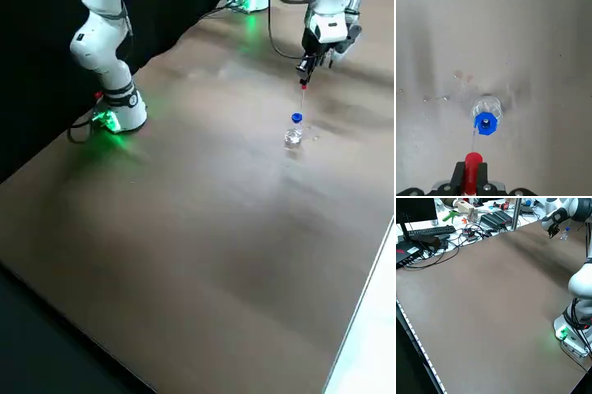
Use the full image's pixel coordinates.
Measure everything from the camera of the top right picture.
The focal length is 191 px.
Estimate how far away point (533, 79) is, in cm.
37.4
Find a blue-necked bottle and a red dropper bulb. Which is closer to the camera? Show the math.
Blue-necked bottle: at (486, 122), depth ≈ 30.1 cm
Red dropper bulb: at (472, 164), depth ≈ 15.1 cm
Depths: 15.1 < 30.1
Answer: red dropper bulb
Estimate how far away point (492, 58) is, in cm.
37.1
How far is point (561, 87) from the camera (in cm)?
37.4
